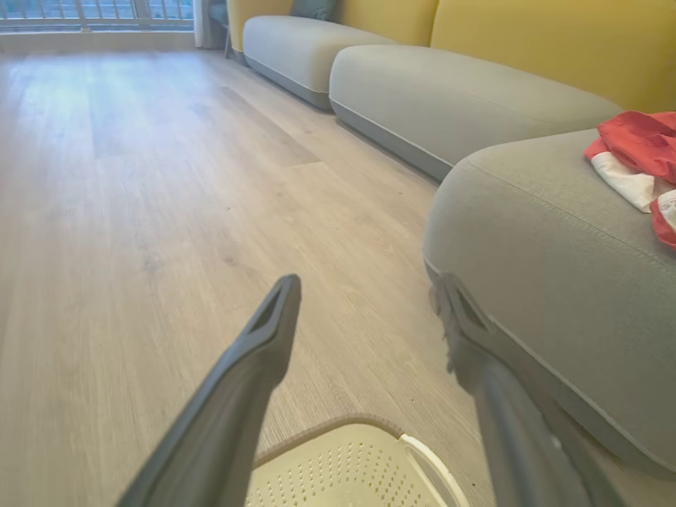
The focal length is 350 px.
- the point at (320, 222) or the point at (112, 69) in front: The point at (320, 222).
- depth reading for the point at (362, 305): 30.1 inches.
- closest to lens, the point at (360, 403) or the point at (457, 106): The point at (360, 403).
